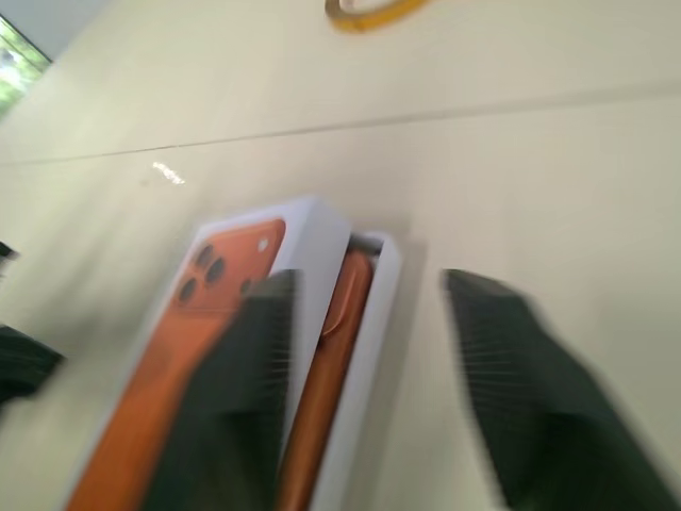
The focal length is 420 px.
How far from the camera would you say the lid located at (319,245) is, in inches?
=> 6.5 in
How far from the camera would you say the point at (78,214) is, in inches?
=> 15.5 in
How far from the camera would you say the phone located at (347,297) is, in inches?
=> 6.5 in
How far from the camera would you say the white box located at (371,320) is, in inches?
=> 6.5 in
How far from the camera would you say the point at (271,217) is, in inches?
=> 7.1 in
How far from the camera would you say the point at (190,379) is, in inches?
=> 2.9 in
